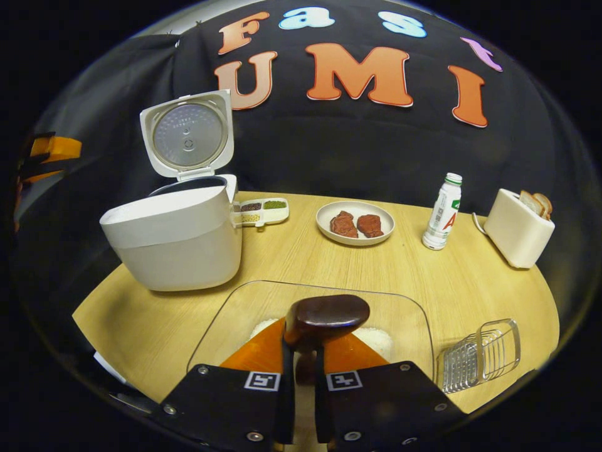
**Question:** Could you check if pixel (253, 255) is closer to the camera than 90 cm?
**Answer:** yep

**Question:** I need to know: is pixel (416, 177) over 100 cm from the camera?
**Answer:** nope

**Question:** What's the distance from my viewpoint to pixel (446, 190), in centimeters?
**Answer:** 33.9 cm

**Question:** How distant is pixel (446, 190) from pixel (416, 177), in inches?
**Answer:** 12.2 in

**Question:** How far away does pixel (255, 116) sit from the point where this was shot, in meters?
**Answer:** 0.647 m

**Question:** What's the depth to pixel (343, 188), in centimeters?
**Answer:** 72.9 cm

